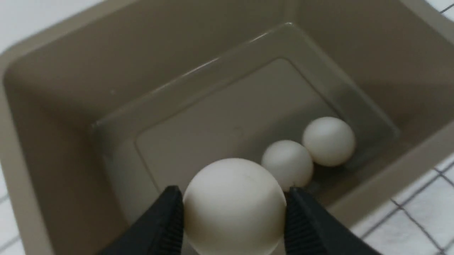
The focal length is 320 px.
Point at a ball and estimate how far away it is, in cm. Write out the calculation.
Position in the image: (328, 135)
Edge pixels: (316, 119), (344, 162)
Size in the image = √((344 − 316)² + (162 − 119)²) = 51 px
Physical size ≈ 4.0 cm
Distance from the camera = focal length × physical size ÷ size in the image = 320 × 4.0 ÷ 51 = 25.1 cm
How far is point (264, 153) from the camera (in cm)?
28.3
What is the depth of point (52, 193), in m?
0.210
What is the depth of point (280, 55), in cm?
33.0
